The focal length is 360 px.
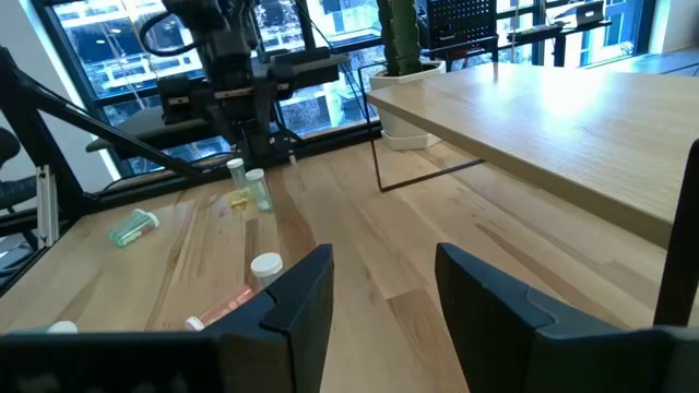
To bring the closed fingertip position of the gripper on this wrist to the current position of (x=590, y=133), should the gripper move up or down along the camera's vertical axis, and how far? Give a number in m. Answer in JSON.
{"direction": "up", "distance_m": 0.057}

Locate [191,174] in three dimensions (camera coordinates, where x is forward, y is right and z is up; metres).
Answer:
(0.696, -0.326, 0.046)

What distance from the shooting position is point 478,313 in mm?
78

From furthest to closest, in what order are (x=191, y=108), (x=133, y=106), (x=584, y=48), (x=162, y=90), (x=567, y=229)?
(x=584, y=48), (x=133, y=106), (x=191, y=108), (x=162, y=90), (x=567, y=229)

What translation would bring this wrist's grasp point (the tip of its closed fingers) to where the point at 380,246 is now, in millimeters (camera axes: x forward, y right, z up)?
(296, 17, -37)

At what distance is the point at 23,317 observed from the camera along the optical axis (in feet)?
1.33

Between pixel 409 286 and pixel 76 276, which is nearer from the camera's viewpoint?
pixel 409 286

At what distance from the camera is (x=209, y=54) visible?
46.9 centimetres

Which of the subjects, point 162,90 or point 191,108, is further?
point 191,108

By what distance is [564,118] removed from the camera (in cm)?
24.3

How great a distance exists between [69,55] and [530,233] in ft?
12.20

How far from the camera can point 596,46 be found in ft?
11.83

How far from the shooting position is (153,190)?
689mm

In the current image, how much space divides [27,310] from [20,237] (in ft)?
1.03

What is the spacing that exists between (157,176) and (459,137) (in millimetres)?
690

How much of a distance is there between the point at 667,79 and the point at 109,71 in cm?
375.2

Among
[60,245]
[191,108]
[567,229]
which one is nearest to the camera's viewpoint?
[567,229]

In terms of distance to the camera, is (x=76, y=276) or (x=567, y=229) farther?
(x=76, y=276)

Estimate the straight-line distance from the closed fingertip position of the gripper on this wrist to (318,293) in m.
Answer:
0.04

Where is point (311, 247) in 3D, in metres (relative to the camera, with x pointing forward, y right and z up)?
(0.429, -0.054, -0.060)

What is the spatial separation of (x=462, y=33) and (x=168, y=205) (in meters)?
2.21

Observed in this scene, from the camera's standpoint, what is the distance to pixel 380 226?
442 millimetres

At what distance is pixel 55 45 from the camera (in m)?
2.73

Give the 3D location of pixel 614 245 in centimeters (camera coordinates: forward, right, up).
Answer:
(33.4, 24.5, -4.6)

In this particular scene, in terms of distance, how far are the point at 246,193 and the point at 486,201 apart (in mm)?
394

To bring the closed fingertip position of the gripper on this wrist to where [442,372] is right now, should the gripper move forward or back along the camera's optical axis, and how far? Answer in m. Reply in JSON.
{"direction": "forward", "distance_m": 0.141}

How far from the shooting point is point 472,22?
2.28 meters
